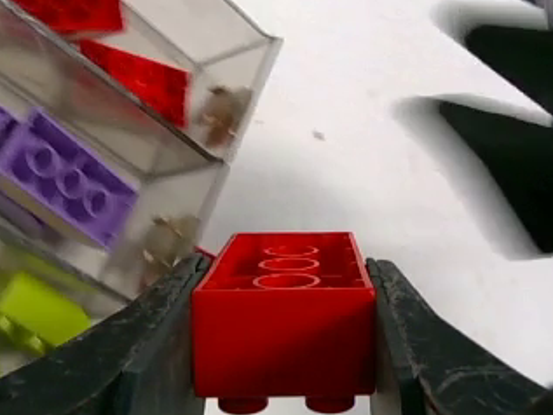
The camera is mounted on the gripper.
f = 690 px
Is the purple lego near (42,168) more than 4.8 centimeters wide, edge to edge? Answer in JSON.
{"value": false}
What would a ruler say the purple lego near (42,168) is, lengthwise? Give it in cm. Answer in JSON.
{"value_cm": 6.4}
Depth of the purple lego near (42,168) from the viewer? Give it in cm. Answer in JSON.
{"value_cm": 28.4}
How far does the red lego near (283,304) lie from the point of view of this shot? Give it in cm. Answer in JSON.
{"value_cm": 11.9}
